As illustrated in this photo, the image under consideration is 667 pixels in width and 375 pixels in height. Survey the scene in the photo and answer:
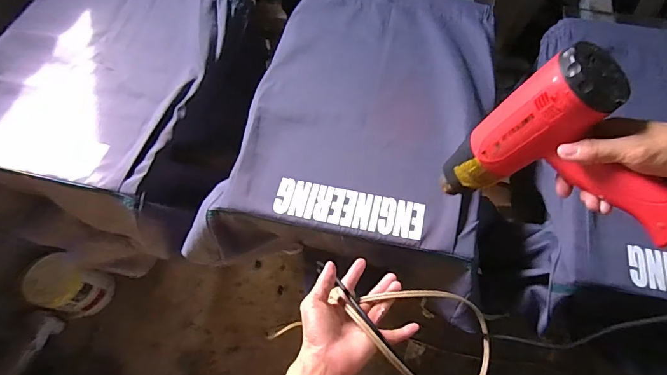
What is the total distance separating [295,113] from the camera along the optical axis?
0.712m

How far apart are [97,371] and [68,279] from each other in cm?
30.9

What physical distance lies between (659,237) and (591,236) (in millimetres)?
275

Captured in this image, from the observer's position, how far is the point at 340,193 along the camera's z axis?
641 millimetres

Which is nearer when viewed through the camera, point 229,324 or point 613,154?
point 613,154

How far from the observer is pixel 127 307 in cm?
142.5

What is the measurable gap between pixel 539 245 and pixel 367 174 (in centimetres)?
31.9

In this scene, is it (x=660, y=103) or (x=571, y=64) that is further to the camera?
(x=660, y=103)

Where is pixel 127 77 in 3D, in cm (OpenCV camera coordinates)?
(-39.3, -21.6, 79.2)

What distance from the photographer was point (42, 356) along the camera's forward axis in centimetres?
137.5

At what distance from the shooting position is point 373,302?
0.538m

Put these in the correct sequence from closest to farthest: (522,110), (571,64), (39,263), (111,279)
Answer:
(571,64) → (522,110) → (39,263) → (111,279)

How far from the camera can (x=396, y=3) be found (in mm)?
832

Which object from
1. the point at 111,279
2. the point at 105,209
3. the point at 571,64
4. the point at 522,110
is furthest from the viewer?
the point at 111,279

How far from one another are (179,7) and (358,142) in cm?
52.3

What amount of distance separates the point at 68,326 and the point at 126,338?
0.654 ft

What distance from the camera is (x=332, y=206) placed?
63.1cm

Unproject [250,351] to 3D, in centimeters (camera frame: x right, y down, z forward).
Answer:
(-29.7, 60.7, 152.8)

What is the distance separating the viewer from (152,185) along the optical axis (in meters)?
0.708

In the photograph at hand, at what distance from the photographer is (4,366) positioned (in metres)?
1.322

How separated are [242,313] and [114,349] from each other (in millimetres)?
405

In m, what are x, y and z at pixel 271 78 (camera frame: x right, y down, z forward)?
(-0.115, -0.210, 0.753)

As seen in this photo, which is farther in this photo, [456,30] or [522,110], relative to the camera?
[456,30]
